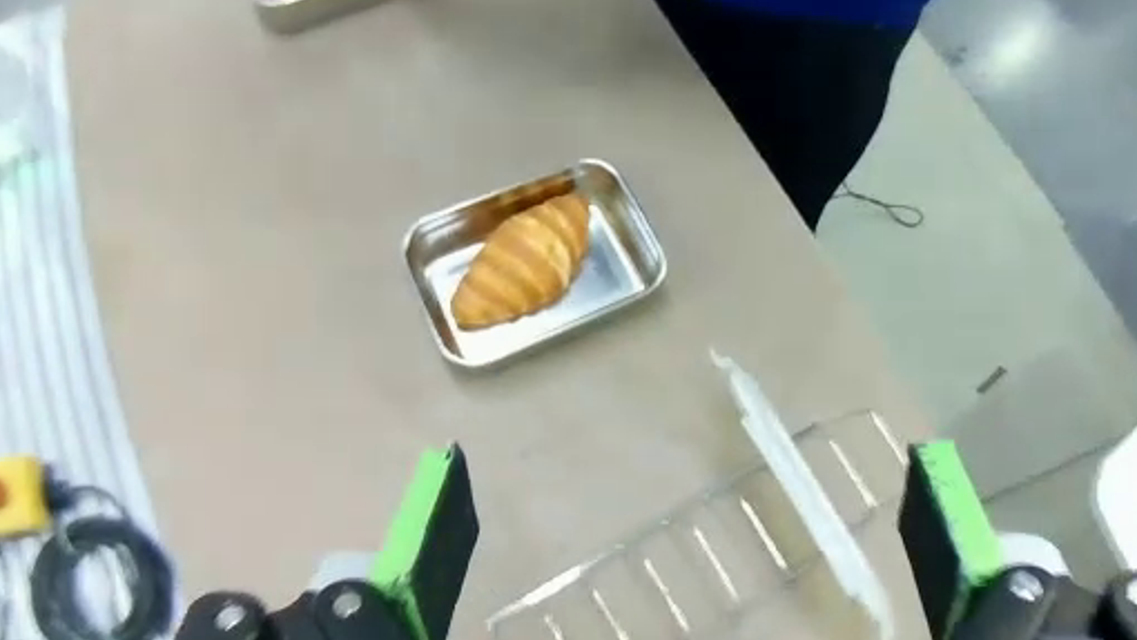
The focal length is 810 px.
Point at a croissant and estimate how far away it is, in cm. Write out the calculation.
Position in the image: (527, 266)
Endpoints: (455, 294), (587, 235)
Size in the image = √((587 − 455)² + (294 − 235)²) = 145 px
Actual size ≈ 11.5 cm
Depth = focal length × actual size / size in the image = 810 × 11.5 / 145 = 64.2 cm
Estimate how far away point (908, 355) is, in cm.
159.0
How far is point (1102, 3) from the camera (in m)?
2.17
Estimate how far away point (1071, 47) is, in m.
2.06
